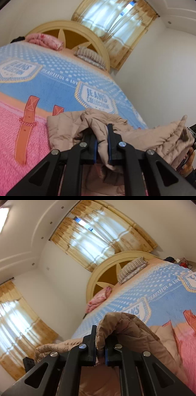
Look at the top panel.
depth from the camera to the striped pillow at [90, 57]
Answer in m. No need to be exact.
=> 1.42
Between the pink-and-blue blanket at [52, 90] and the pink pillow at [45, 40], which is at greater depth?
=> pink pillow
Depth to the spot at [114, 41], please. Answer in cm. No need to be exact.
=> 159
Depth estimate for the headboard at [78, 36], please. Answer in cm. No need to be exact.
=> 136
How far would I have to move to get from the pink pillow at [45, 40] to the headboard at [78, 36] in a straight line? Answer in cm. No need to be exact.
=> 70
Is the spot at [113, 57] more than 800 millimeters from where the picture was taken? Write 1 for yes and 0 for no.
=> 1
